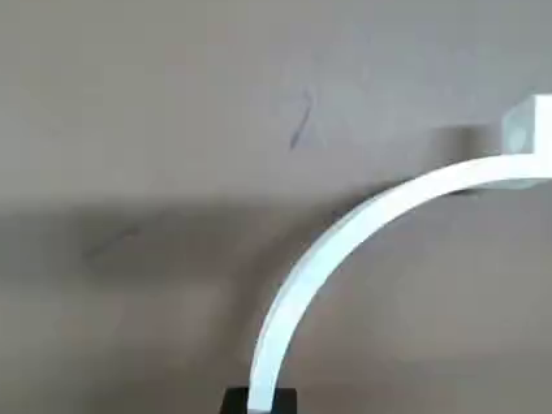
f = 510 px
Does the gap between the lens and point (548, 258) exceed 0.1m? (yes/no) -> Yes
Does the gap between the lens and point (531, 48) exceed 0.4m? (yes/no) -> No
Does the gap between the lens and point (501, 290) exceed 0.1m? (yes/no) -> Yes
Does the gap between the lens and point (276, 343) exceed 0.064m? (yes/no) -> Yes
Does the gap between the lens and point (172, 284) exceed 0.1m? (yes/no) -> Yes
